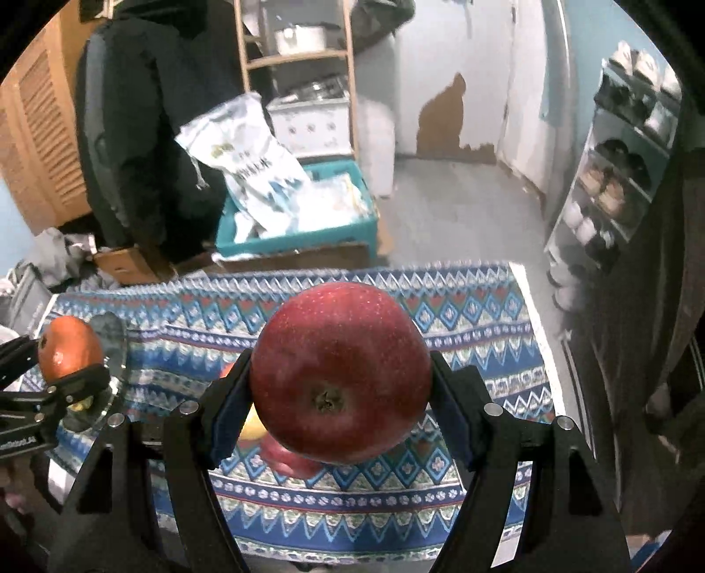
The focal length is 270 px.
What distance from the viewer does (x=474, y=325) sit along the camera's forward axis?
0.347 meters

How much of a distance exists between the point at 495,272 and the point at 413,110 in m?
1.326

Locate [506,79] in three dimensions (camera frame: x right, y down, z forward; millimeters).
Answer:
(969, -1202, 1021)

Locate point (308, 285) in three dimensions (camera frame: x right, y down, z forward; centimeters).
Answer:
(-4.8, 0.1, 40.4)

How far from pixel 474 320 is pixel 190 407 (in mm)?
367

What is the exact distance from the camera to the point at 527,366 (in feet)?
0.947

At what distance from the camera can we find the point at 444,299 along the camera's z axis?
38.2 centimetres

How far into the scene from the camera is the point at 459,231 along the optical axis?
1046mm

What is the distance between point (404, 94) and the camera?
1.200m

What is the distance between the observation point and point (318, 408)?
0.084 m

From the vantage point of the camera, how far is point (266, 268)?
589 mm

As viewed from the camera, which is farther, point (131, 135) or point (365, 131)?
point (365, 131)

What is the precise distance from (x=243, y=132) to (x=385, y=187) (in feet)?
2.566

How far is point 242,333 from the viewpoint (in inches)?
14.96

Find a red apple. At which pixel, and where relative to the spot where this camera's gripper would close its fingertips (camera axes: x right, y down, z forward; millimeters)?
(340, 373), offset (-1, -9, -46)

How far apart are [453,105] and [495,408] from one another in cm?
168.2

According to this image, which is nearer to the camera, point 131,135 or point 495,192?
point 131,135

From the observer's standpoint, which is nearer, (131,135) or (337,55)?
(131,135)
